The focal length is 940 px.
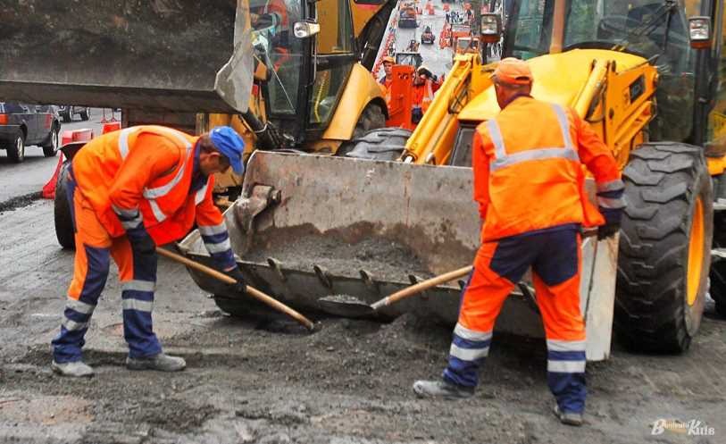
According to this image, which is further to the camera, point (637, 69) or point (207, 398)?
point (637, 69)

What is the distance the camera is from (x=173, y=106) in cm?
750

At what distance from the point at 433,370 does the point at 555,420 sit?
775 millimetres

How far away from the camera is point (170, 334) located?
234 inches

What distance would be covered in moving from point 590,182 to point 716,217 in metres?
2.24

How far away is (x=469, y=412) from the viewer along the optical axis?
4.41m

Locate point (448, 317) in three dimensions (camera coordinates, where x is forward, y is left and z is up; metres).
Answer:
(5.33, -0.48, -0.54)

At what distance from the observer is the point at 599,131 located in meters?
5.87

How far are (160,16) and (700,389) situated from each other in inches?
192

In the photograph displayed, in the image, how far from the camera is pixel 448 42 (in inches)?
1660

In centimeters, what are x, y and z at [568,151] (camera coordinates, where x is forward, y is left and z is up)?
(437, -95, 33)

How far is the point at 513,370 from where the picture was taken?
17.0 ft

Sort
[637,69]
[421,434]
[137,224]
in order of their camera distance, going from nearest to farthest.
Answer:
[421,434], [137,224], [637,69]

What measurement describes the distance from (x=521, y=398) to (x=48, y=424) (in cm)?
227

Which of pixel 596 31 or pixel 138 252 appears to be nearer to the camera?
pixel 138 252

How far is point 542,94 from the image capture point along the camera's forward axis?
19.5ft

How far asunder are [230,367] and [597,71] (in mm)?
2828

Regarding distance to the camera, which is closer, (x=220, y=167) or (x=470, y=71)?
(x=220, y=167)

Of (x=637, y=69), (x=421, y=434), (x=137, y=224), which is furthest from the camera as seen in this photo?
(x=637, y=69)

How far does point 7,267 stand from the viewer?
8.01 m

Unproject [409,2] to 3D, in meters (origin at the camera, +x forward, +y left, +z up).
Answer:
(51.56, -2.54, 12.00)

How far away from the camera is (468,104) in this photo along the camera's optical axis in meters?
6.44

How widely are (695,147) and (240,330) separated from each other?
3044mm
